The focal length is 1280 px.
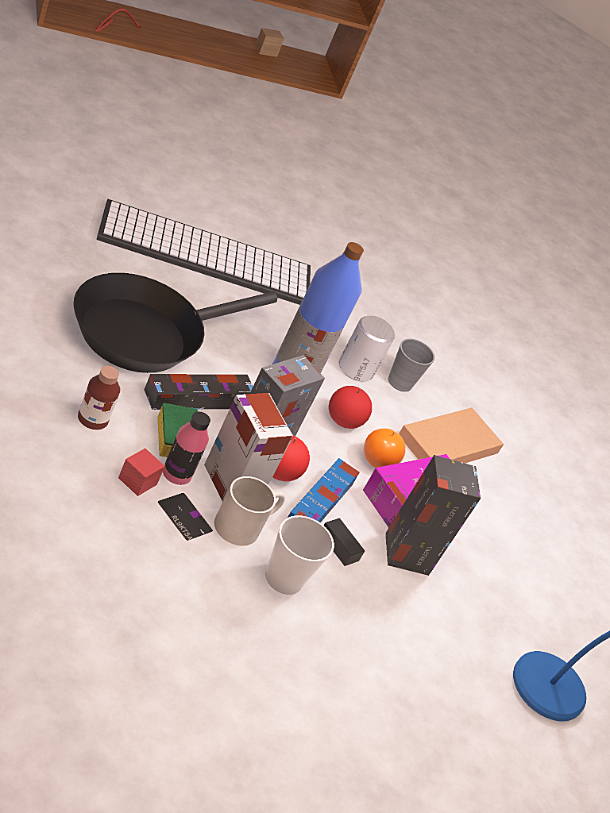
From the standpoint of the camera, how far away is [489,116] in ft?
11.499

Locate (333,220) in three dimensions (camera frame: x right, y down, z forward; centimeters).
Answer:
(6.4, -41.1, 283.3)

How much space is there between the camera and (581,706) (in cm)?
203.2

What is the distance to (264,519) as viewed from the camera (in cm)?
201.0

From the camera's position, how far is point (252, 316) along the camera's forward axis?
2.477 meters

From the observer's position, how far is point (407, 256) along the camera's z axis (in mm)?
2836

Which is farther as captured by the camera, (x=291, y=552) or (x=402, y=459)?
(x=402, y=459)

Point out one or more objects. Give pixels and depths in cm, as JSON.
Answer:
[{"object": "can", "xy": [366, 348], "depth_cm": 239.5}]

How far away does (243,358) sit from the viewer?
237.5cm

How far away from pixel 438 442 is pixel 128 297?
0.630 meters

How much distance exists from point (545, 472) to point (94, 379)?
35.76 inches

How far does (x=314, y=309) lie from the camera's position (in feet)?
7.345

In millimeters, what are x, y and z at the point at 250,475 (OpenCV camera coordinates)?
(-87, 111, 2043)

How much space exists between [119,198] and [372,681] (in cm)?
116.5

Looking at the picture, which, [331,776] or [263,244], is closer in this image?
[331,776]

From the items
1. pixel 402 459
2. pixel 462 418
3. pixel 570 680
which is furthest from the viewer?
pixel 462 418

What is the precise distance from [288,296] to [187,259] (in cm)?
21.4

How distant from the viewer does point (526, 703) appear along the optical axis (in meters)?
2.011
